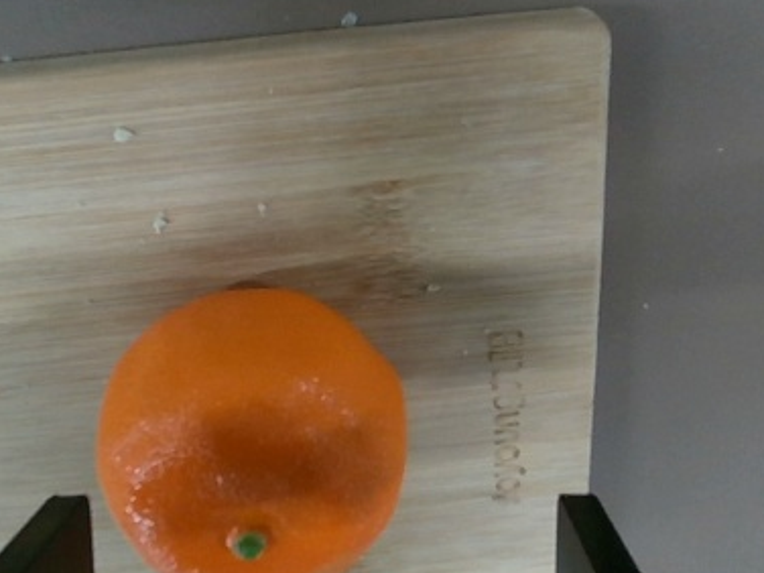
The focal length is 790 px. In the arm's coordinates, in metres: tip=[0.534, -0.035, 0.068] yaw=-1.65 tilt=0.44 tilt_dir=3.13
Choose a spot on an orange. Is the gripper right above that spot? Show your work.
Orange: pixel (252, 472)
Where the gripper would land: (327, 494)
Error right in the image ~ -0.016 m
Error up in the image ~ 0.007 m
Image right, in the arm's axes = (cos(yaw), sin(yaw)) = (cos(-1.65), sin(-1.65)) = (-0.079, -0.997)
Image up, in the arm's axes = (-sin(yaw), cos(yaw)) = (0.997, -0.079)
Move = error right * image right + error up * image up = -0.016 * (-0.079, -0.997) + 0.007 * (0.997, -0.079) = (0.008, 0.015) m
Target = tip + move = (0.534, -0.035) + (0.008, 0.015) = (0.542, -0.020) m
Distance to move = sqrt(0.008**2 + 0.015**2) = 0.017 m
Lined up (within 0.02 m)? 0.017 < 0.02, so yes
